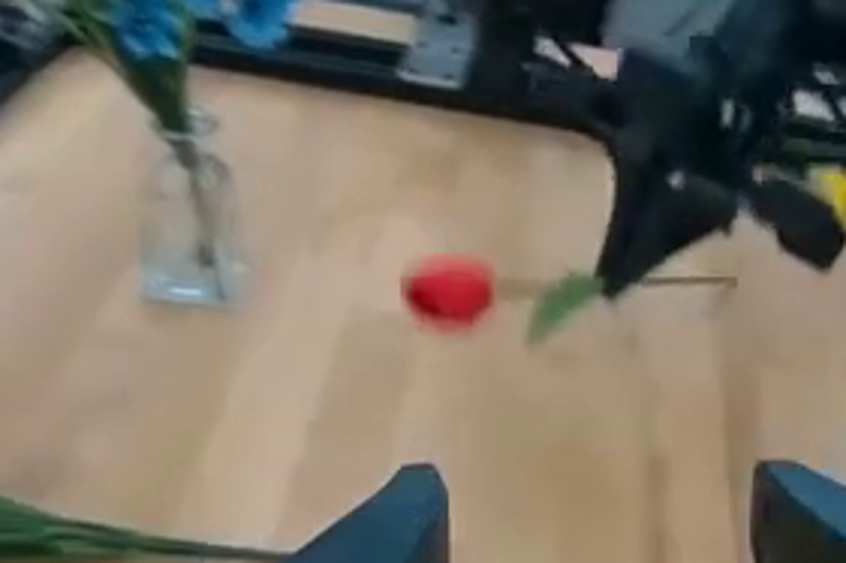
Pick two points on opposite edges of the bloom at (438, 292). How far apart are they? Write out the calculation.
Real size ≈ 5.9 cm
Edges: (404, 292), (492, 292)
Size in the image = 492 - 404 = 88 px
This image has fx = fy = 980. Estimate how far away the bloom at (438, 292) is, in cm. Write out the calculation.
Depth = focal length × real size / size in the image = 980 × 5.9 / 88 = 65.7 cm
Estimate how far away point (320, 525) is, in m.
0.497
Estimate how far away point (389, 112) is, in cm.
83.1
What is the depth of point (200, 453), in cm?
52.1
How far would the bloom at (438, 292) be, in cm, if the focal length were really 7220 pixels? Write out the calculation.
Depth = focal length × real size / size in the image = 7220 × 5.9 / 88 = 484.1 cm
